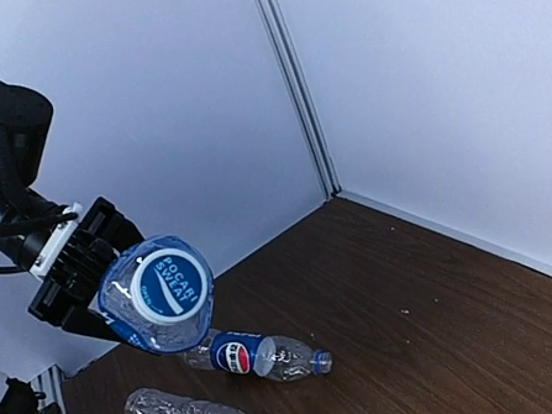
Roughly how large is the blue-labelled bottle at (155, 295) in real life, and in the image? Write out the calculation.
Actual size ≈ 5.8 cm
Endpoints: (155, 237), (155, 352)
Size in pixels = 352 − 237 = 115 px
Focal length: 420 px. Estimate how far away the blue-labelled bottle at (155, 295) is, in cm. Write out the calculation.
Depth = focal length × actual size ÷ size in pixels = 420 × 5.8 ÷ 115 = 21.2 cm
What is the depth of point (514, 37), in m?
0.42
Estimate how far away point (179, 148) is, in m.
0.76
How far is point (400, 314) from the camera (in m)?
0.58
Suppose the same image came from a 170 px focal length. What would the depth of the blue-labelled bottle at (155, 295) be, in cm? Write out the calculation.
Depth = focal length × actual size ÷ size in pixels = 170 × 5.8 ÷ 115 = 8.6 cm
